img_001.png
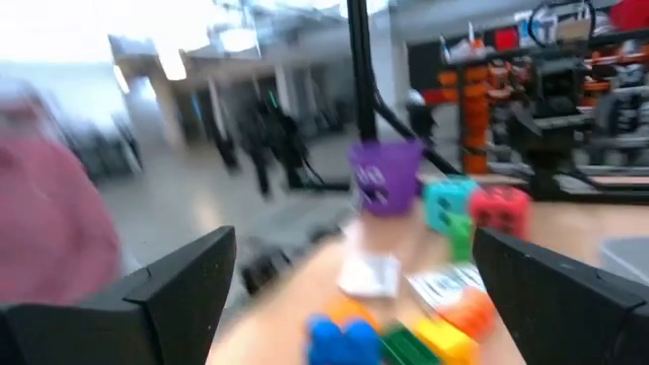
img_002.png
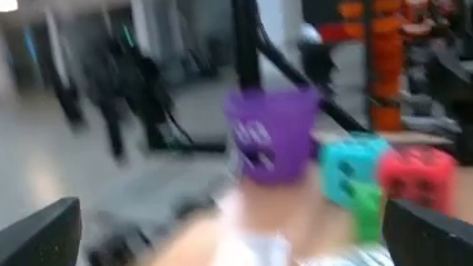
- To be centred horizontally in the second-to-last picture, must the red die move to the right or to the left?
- left
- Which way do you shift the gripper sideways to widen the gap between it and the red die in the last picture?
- left
